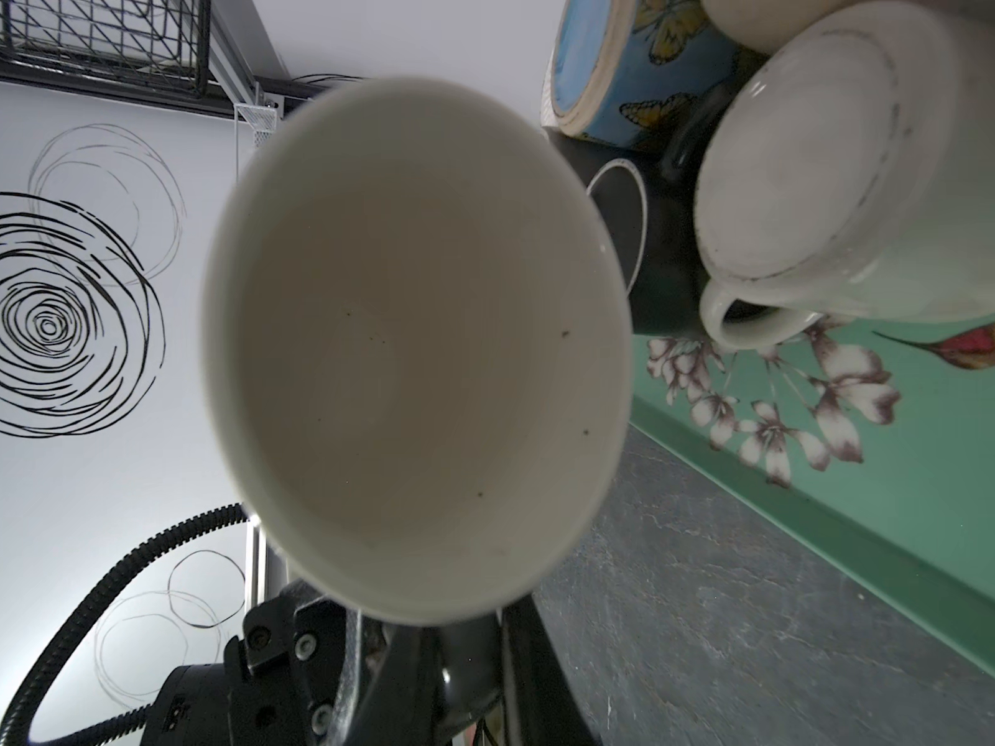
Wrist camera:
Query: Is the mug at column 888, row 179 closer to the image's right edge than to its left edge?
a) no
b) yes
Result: b
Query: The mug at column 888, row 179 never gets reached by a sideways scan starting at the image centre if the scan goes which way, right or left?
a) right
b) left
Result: b
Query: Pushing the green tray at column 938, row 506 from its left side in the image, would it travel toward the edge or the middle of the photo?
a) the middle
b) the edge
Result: b
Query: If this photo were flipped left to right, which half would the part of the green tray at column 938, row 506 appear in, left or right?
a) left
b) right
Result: a
